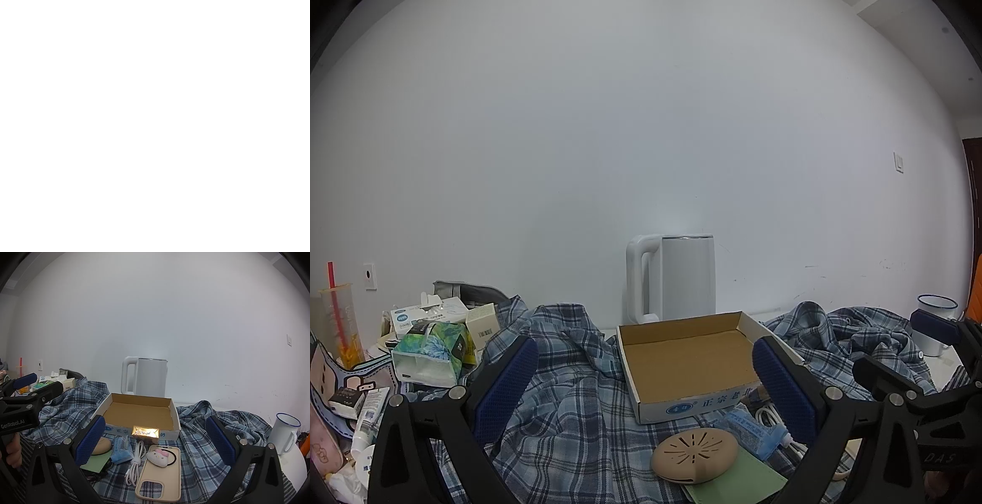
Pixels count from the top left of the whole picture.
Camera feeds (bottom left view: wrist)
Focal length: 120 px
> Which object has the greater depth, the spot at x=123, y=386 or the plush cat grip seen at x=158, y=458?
spot at x=123, y=386
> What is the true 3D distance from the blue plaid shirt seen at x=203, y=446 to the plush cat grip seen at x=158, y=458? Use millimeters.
141
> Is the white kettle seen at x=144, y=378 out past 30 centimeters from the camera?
yep
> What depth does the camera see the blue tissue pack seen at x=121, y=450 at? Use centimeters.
19.2
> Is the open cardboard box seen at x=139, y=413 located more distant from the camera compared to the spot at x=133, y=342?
nope
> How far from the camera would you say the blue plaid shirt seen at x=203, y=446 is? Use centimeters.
25.9
